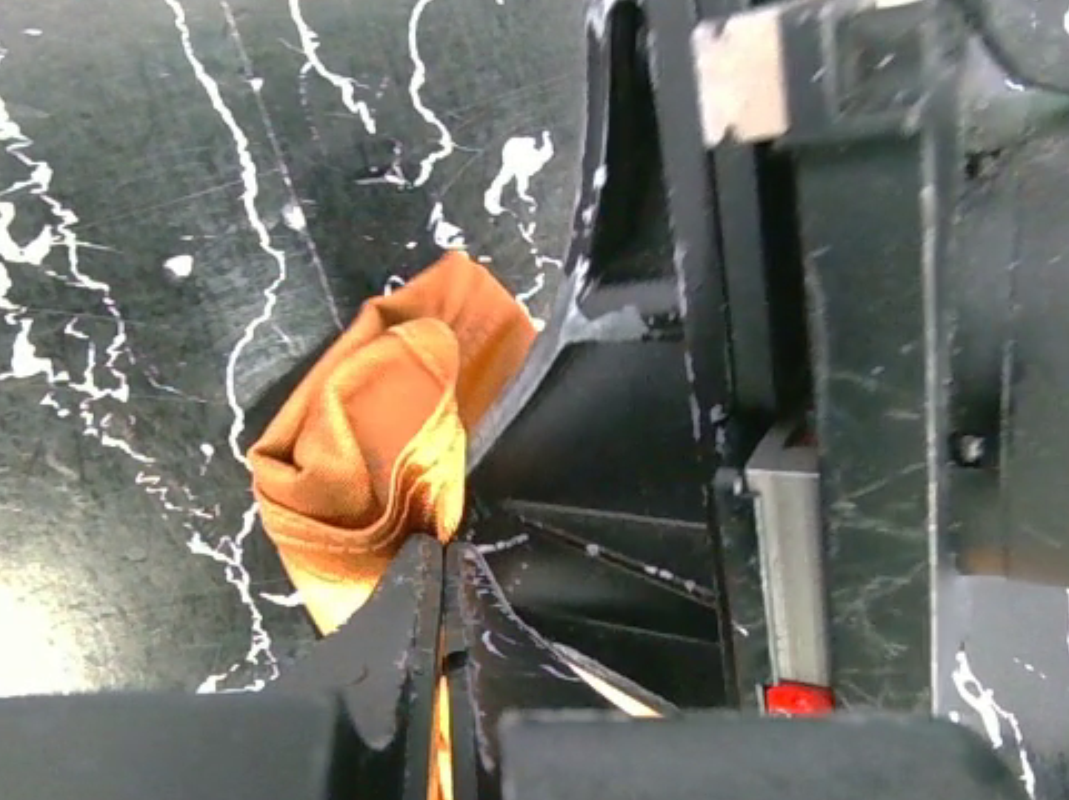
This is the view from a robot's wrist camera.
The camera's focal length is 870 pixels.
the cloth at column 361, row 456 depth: 16.6 centimeters.
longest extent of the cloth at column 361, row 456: 7.3 centimeters.
